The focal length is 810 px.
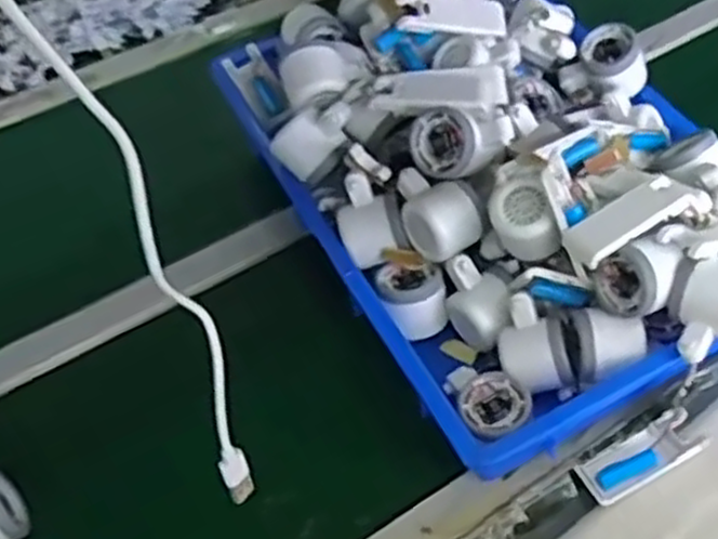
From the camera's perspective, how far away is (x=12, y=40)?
107.3 centimetres

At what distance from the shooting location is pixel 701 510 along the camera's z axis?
0.60 meters

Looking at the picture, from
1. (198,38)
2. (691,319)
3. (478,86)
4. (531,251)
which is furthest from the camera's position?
(198,38)

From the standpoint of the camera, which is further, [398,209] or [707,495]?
[398,209]

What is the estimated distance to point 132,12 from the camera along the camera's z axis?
3.450ft

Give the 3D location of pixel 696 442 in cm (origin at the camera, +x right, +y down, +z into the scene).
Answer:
(26.8, 13.7, 60.0)

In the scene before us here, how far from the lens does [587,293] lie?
64.2cm

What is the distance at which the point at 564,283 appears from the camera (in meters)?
0.63

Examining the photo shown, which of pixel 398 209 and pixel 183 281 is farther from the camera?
pixel 183 281

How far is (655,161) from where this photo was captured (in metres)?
0.70

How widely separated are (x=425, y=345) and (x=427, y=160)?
157mm

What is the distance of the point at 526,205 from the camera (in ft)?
2.09

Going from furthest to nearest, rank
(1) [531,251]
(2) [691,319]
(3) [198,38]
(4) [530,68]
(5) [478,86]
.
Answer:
1. (3) [198,38]
2. (4) [530,68]
3. (5) [478,86]
4. (1) [531,251]
5. (2) [691,319]

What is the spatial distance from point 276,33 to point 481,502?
0.55 metres

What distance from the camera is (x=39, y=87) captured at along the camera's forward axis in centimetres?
100.7

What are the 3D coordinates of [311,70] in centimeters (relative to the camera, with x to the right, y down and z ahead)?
(-3.9, -18.2, 77.7)

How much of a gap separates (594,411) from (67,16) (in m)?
0.79

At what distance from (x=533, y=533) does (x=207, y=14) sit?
77.9 cm

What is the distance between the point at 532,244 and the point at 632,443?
180mm

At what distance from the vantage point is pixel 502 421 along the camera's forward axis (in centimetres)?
60.1

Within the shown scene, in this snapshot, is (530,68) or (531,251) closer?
(531,251)

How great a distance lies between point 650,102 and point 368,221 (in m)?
0.32

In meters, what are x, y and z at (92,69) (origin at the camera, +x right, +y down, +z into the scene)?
(-0.305, -0.233, 1.045)
